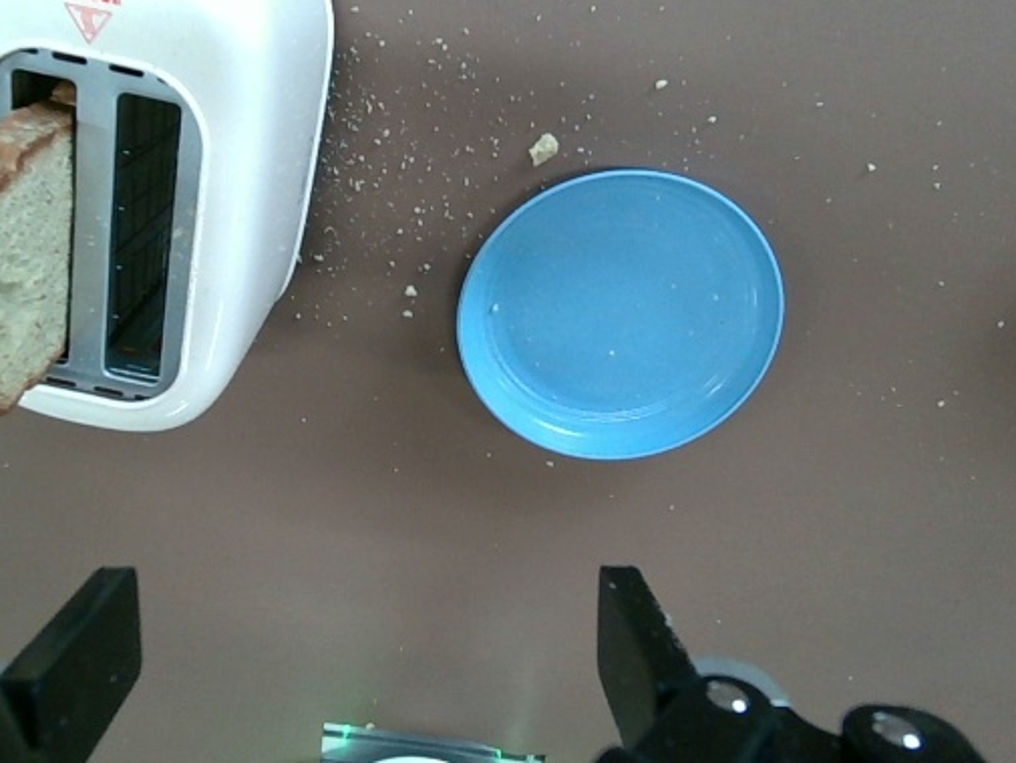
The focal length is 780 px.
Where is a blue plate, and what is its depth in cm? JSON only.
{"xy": [622, 304], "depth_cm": 49.3}
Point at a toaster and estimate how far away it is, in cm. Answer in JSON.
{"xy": [184, 17], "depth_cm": 28.3}
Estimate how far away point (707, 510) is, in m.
0.562
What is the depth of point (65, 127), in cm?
30.3
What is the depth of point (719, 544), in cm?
57.4
